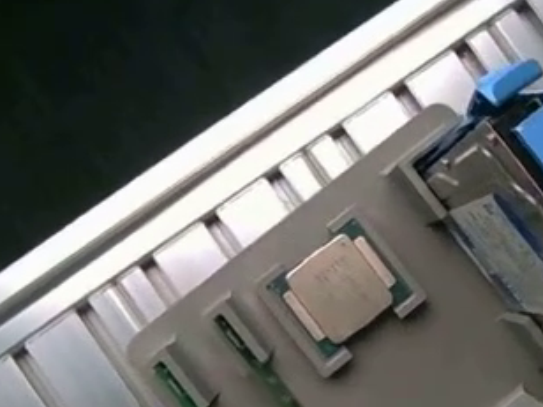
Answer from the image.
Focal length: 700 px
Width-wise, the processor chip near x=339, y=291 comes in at 48 mm.
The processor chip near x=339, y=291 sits 335 mm from the camera.
